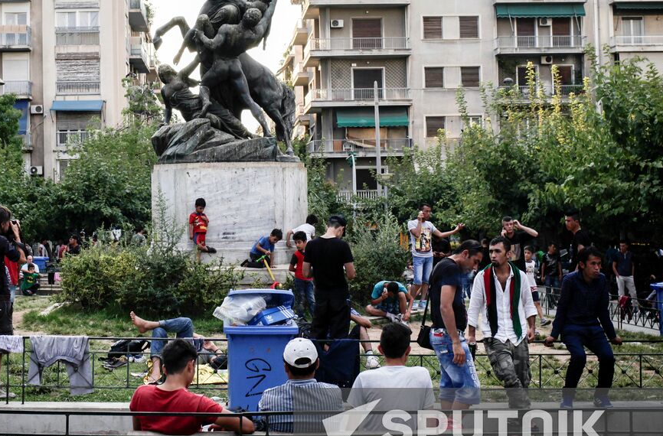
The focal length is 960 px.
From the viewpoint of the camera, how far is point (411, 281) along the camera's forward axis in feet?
57.7

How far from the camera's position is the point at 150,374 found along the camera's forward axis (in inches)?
382

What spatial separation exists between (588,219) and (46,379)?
56.8 ft

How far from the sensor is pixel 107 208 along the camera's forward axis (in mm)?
31661

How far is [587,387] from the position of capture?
10.6m

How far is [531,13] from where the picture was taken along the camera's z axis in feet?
170

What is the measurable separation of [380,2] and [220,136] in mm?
35896

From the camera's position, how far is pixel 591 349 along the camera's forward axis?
866cm

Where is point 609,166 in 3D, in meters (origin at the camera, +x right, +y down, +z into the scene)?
(5.53, -1.04, 19.61)

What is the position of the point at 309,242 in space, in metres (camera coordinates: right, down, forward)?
(-0.22, 0.25, 9.57)

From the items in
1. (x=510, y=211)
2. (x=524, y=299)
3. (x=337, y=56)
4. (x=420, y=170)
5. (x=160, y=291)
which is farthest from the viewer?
(x=337, y=56)

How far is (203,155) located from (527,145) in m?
14.0

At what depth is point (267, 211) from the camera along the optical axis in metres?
16.7

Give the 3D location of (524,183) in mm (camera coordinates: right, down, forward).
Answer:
(5214, -955, 26564)

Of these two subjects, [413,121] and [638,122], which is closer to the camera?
[638,122]

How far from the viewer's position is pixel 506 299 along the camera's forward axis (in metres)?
8.35

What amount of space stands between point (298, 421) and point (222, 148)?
37.2 feet

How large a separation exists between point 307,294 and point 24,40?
41.1m

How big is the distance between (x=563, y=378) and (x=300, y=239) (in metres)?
3.51

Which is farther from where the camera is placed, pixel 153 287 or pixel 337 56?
pixel 337 56

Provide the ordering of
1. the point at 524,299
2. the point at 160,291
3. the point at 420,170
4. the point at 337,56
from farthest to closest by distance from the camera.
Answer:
the point at 337,56 → the point at 420,170 → the point at 160,291 → the point at 524,299

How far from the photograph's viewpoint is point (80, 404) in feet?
29.5

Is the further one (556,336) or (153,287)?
(153,287)
